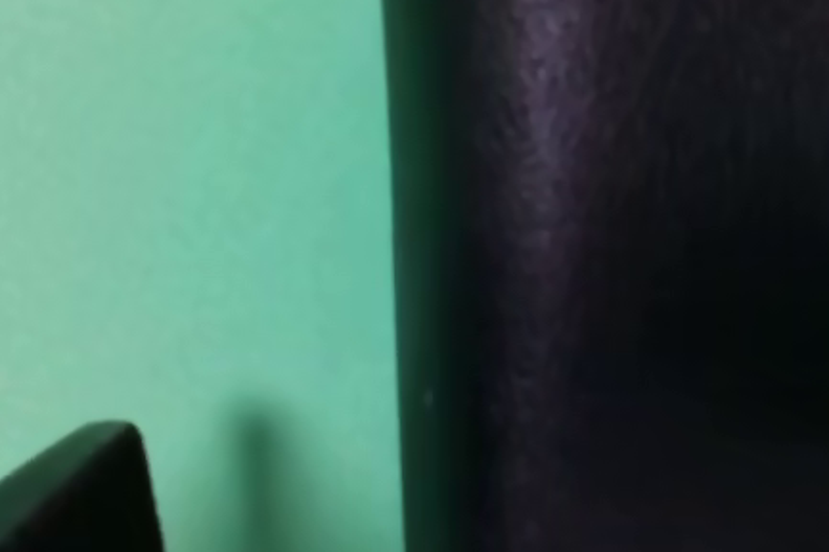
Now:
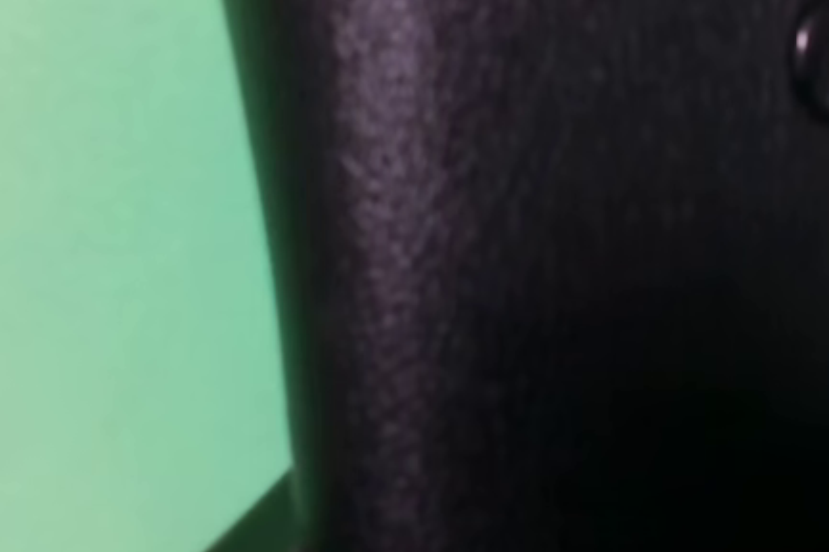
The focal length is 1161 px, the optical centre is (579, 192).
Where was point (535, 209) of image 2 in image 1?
moved
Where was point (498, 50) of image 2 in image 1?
moved
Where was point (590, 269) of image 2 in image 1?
moved
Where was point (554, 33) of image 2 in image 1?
moved
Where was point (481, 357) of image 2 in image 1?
moved
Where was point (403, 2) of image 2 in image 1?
moved
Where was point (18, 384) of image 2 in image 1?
out of view
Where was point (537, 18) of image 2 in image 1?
moved
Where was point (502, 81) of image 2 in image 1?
moved
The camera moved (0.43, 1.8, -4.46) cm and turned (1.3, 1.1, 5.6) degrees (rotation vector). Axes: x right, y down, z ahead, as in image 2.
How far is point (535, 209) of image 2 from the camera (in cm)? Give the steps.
In image 1: it moved, so can't triangulate
Depth by eye ≈ 6.5 cm
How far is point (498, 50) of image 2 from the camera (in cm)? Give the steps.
In image 1: it moved, so can't triangulate
Depth by eye ≈ 6.3 cm
